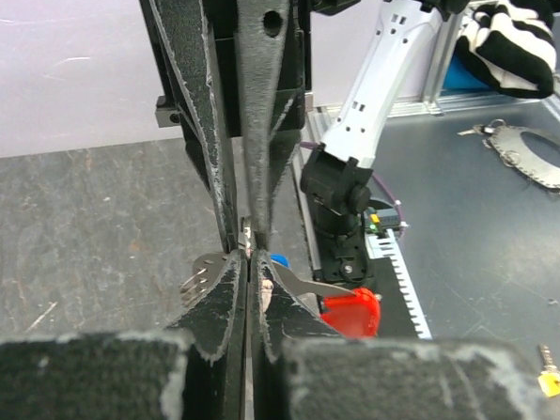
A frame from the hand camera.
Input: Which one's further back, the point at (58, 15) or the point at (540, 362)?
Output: the point at (58, 15)
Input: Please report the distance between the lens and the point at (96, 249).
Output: approximately 620 millimetres
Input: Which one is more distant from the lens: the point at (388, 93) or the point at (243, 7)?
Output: the point at (388, 93)
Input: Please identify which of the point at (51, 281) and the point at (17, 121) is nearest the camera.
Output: the point at (51, 281)
